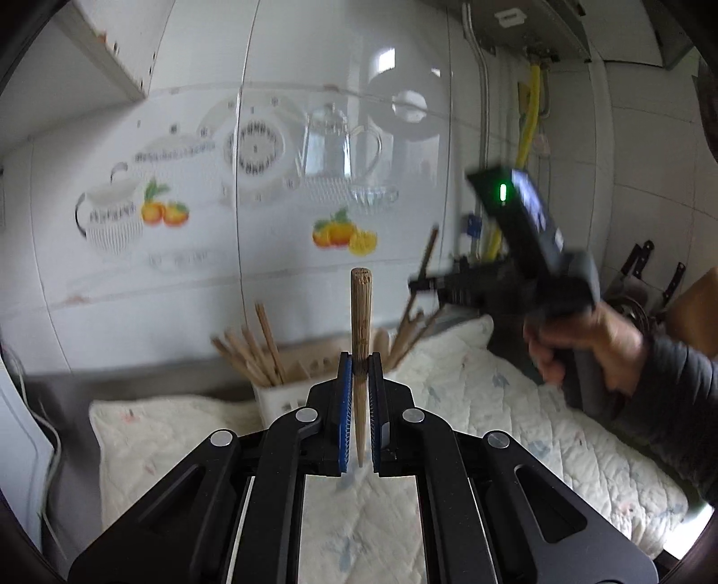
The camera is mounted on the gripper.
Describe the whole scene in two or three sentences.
A black two-jawed gripper holds a wooden stick upright in front of a counter covered with a pale quilted cloth. Behind it, a light-coloured container holds more wooden sticks or utensils against a white tiled wall decorated with fruit and kitchenware pictures. On the right, a person's hand holds a dark handheld device with a green light, and some black-handled knives are visible behind it.
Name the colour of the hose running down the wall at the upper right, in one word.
Yellow
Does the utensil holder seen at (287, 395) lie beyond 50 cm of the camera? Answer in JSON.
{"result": false}
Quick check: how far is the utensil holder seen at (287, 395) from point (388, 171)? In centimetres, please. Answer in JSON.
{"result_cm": 32.6}
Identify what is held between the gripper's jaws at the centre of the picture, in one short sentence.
It is a wooden stick, possibly a chopstick or a utensil handle.
